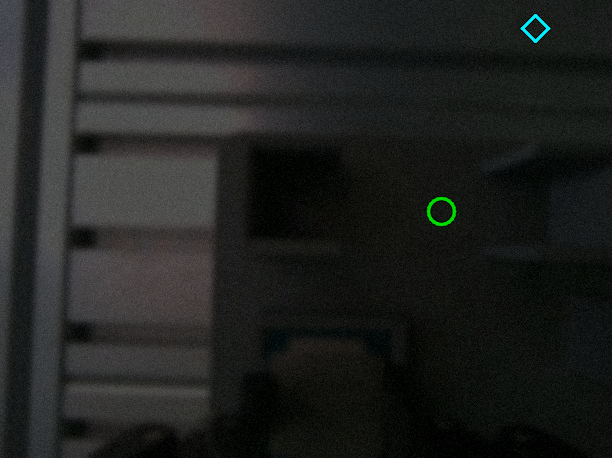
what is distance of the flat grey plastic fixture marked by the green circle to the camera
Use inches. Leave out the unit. 6.7
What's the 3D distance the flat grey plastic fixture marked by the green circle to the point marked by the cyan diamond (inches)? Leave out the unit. 3.6
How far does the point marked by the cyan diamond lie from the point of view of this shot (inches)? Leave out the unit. 7.0
